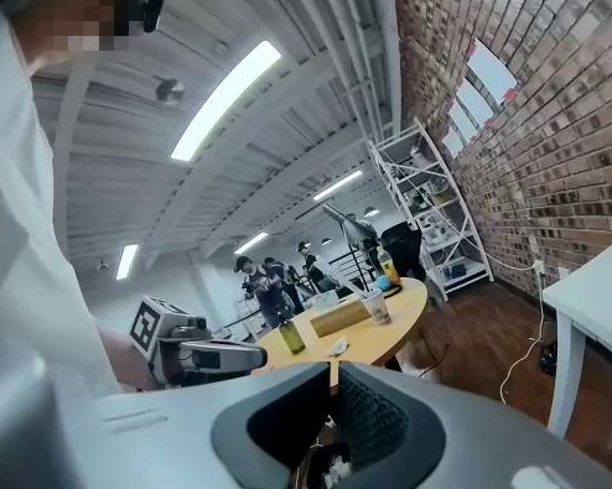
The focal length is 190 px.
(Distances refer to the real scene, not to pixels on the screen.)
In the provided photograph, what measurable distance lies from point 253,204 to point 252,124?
2.10 meters

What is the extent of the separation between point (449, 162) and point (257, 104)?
2.16m

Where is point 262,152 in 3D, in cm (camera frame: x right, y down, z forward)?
(-73.0, -148.8, 296.1)

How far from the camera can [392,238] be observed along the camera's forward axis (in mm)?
1625

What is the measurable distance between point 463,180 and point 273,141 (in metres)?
2.63

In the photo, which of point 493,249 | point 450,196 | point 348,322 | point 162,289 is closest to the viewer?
point 348,322

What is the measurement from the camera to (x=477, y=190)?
1.21 m

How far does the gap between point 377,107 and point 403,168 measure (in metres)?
1.09

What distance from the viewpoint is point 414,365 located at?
1.07 metres

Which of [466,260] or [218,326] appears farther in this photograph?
[218,326]

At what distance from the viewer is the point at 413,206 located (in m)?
1.96

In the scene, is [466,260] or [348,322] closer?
[348,322]

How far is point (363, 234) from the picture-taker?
828mm

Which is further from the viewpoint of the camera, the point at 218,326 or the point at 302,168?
the point at 218,326

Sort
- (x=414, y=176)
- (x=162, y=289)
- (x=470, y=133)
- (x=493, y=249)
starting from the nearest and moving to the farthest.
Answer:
(x=470, y=133)
(x=493, y=249)
(x=414, y=176)
(x=162, y=289)

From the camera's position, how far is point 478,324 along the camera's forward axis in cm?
102.5

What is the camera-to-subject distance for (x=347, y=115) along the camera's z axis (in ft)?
9.23

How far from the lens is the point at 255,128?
2163 mm

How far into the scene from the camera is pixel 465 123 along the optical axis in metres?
0.95

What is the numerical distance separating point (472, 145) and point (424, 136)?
80.9cm

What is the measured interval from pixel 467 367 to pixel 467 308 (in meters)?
0.78

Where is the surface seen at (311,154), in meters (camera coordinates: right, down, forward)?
(0.073, -1.685, 3.389)

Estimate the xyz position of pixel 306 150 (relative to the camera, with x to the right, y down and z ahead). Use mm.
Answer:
(-20, -1764, 3404)
